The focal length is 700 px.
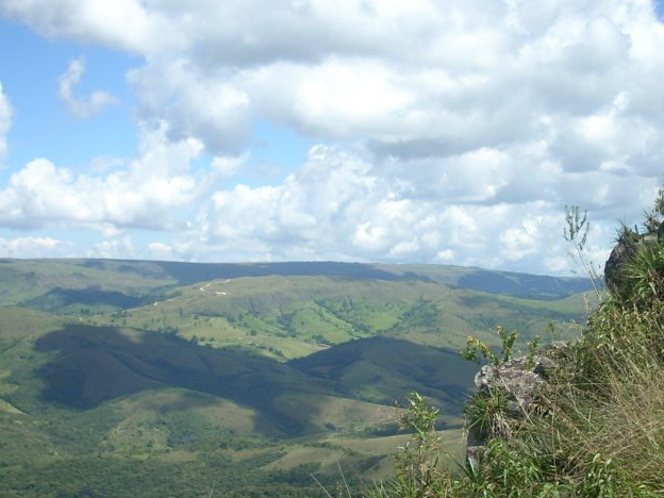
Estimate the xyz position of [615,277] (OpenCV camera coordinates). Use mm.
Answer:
(5369, 535, 12869)

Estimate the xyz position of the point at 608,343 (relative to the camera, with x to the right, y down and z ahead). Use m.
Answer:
(2.91, 0.99, 7.17)

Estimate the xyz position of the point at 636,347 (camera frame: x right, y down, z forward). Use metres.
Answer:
(3.13, 1.01, 6.97)

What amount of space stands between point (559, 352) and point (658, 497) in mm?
3649

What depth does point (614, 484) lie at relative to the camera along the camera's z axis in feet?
15.2

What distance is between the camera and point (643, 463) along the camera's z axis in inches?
206

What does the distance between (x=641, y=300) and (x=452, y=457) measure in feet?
10.0

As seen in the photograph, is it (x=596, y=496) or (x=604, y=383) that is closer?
(x=596, y=496)

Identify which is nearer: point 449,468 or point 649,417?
point 649,417

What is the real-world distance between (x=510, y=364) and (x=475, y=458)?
1.83 meters

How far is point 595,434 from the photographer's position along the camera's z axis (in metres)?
5.72

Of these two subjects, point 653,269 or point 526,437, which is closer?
point 526,437

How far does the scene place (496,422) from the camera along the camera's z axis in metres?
7.49

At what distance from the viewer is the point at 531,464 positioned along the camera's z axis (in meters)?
5.42

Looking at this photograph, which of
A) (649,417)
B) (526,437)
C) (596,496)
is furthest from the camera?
(526,437)

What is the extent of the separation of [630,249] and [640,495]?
9473mm

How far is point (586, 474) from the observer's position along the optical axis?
4757 millimetres

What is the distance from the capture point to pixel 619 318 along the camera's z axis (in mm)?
7356

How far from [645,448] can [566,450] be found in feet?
2.51

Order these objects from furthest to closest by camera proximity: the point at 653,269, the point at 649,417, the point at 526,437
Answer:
the point at 653,269, the point at 526,437, the point at 649,417

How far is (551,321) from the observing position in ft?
28.8

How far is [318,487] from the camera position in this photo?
25.7 ft

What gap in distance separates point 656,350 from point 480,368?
125 inches
